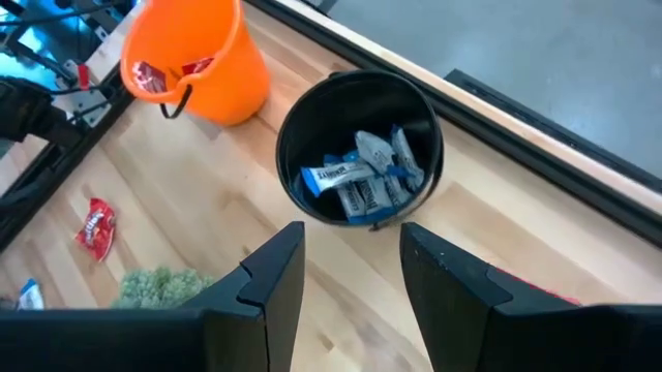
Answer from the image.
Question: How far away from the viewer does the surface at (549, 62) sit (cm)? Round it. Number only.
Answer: 119

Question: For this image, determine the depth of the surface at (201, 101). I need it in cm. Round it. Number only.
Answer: 39

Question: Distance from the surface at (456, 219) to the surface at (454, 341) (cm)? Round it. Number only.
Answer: 30

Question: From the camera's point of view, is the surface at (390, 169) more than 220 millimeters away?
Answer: Yes

